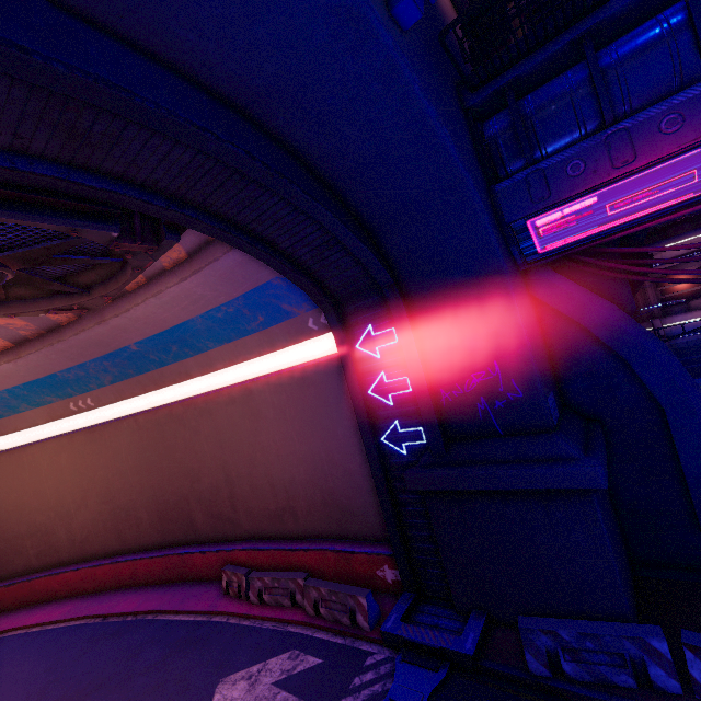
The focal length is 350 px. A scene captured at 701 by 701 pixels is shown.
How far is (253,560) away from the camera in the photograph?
45.1ft

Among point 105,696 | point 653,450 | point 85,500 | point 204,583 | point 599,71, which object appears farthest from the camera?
point 85,500

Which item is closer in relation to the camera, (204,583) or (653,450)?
(653,450)

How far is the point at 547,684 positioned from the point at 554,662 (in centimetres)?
41

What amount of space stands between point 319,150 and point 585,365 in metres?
8.53

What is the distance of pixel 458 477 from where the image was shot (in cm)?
848

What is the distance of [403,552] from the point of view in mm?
10195

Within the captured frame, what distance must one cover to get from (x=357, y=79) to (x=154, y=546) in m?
19.5

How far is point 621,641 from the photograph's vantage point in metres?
6.59

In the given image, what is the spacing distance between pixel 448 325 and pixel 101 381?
15484mm

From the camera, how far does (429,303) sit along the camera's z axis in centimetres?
909

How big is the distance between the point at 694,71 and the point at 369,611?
14185mm

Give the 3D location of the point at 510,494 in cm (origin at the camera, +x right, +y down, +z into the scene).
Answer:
(371, 333, 810)

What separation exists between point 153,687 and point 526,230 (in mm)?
15922

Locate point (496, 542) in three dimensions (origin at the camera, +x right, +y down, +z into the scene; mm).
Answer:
(3520, 4627, 8438)

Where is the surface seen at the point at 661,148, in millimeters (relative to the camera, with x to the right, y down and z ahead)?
(5932, -3860, 6695)

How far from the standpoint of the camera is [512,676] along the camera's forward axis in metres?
7.34

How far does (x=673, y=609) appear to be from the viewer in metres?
7.77

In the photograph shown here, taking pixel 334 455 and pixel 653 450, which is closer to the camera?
pixel 653 450

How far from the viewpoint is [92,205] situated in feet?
20.3

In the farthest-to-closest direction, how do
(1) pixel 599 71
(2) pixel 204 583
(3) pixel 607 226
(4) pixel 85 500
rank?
(4) pixel 85 500, (2) pixel 204 583, (3) pixel 607 226, (1) pixel 599 71

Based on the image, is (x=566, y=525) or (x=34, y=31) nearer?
(x=34, y=31)

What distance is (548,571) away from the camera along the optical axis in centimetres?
785
